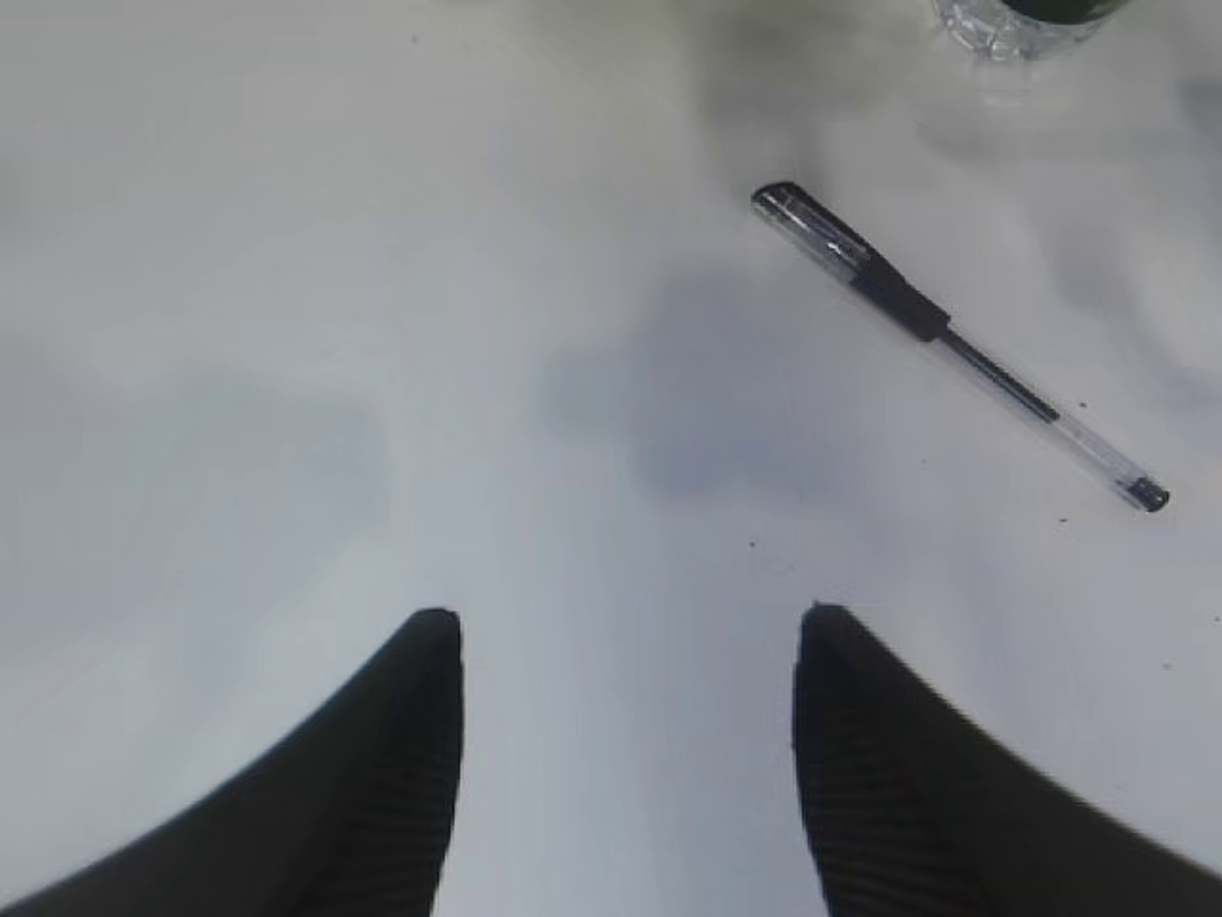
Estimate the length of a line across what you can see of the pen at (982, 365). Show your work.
True span ≈ 15.3 cm
Edges: (762, 187), (1160, 509)
Span in the image = √((1160 - 762)² + (509 - 187)²) = 512 px
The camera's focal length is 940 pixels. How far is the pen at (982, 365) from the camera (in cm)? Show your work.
Depth = focal length · true span / span in the image = 940 · 15.3 / 512 = 28.1 cm
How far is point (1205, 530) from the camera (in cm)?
28.5
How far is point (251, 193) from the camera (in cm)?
27.0
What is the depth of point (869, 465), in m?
0.277
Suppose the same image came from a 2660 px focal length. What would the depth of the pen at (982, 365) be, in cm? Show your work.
Depth = focal length · true span / span in the image = 2660 · 15.3 / 512 = 79.5 cm
